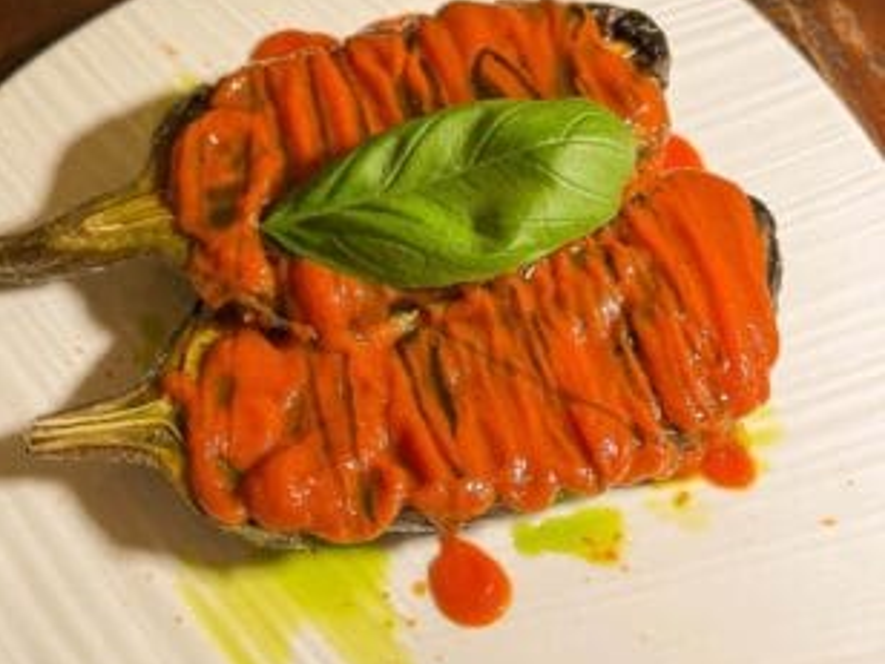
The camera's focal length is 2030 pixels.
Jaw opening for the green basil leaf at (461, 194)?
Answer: 1.4 inches wide.
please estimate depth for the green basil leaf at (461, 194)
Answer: The depth is 16.8 inches.
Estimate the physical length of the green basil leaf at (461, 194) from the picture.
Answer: It's 3.1 inches long.
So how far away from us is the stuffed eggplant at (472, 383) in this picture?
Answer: 16.7 inches.
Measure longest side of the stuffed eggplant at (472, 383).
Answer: Looks like 6.2 inches.
